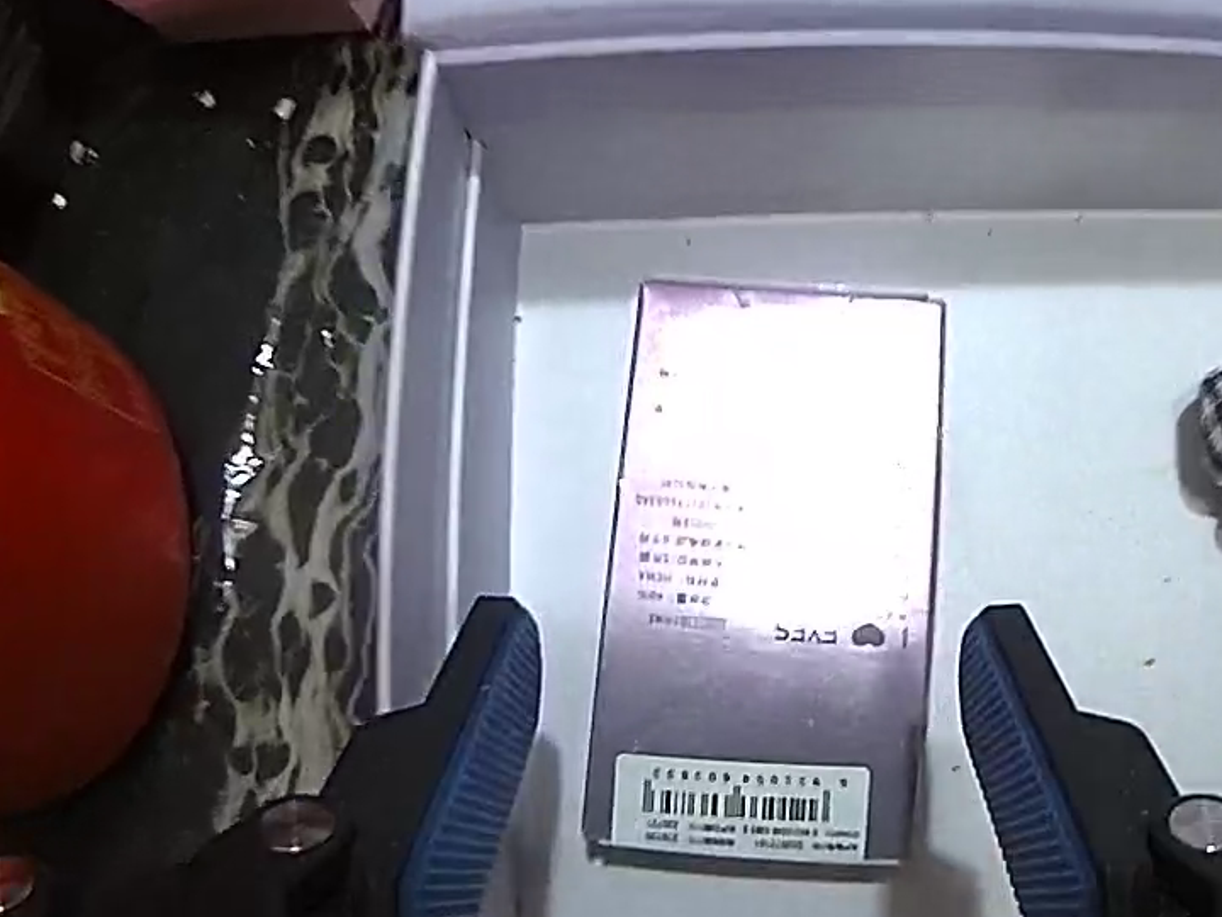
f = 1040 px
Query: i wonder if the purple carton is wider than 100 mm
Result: no
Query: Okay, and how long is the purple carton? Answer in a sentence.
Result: The longest measurement of the purple carton is around 90 mm.
